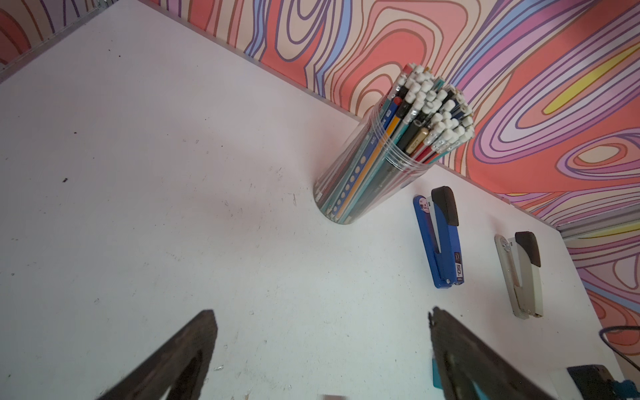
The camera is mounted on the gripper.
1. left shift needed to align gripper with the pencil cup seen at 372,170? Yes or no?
No.
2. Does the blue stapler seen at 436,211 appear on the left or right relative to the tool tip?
Right.
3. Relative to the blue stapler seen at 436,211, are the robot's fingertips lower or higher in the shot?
Lower.
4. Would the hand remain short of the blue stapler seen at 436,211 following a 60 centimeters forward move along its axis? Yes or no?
No.
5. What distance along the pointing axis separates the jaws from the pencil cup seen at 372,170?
15.4 centimeters.
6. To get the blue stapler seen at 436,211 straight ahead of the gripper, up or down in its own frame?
Down.
